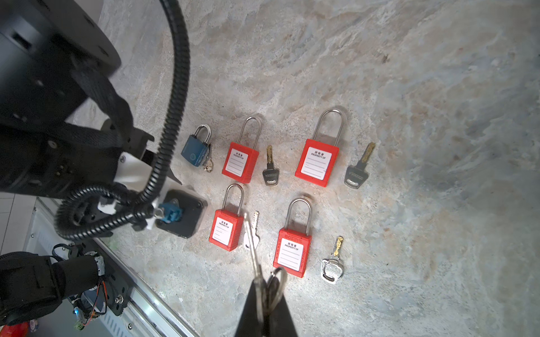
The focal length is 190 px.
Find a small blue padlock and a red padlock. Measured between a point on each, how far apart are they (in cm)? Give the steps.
Small blue padlock: at (195, 149), depth ≈ 29.8 cm
Red padlock: at (319, 155), depth ≈ 22.1 cm
Difference across the image ≈ 17.1 cm
Depth difference = 29.8 − 22.1 = 7.7 cm
Straight-line distance = √(difference across the image² + depth difference²) = √(17.1² + 7.7²) = 18.8 cm
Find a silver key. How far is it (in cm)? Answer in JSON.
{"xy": [256, 213], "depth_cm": 27.1}
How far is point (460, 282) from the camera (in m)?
0.187
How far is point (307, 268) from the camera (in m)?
0.242
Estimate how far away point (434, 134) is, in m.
0.198
